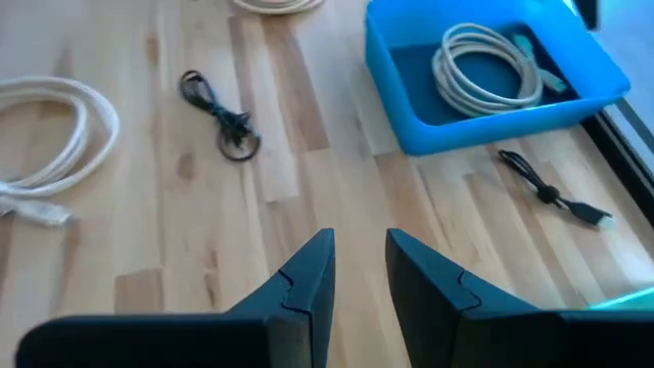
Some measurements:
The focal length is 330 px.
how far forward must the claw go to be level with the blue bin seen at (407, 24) 37.2 cm.
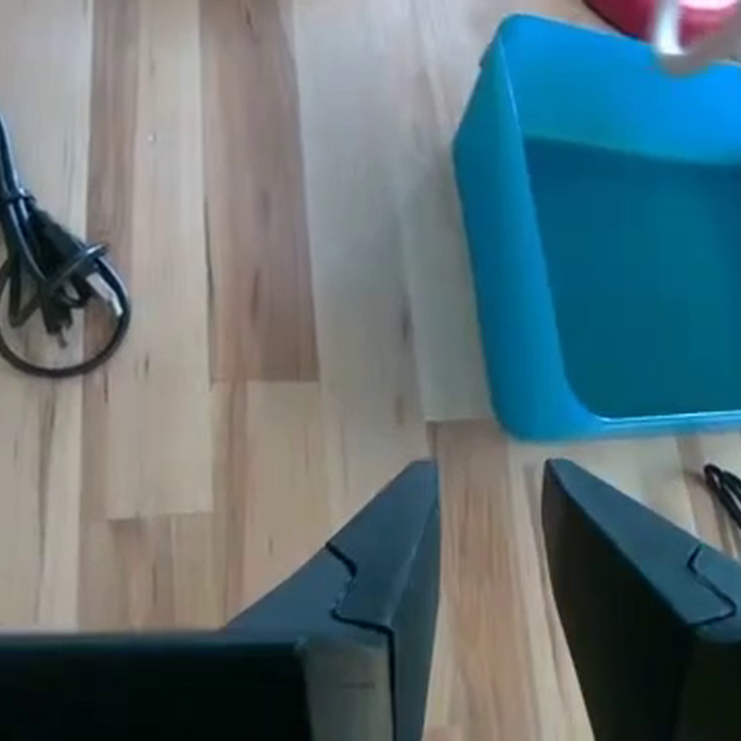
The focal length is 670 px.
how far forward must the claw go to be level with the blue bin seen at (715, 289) 27.9 cm.
